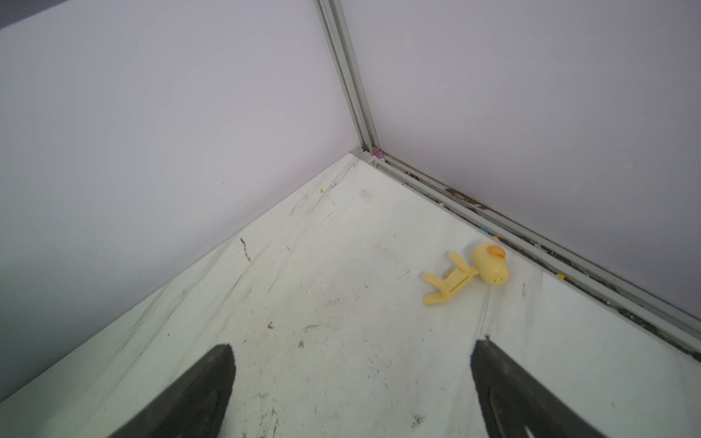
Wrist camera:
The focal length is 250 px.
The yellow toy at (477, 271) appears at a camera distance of 27.7 centimeters.
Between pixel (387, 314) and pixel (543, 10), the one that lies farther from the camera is pixel (387, 314).
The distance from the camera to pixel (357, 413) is 24.9 centimeters.
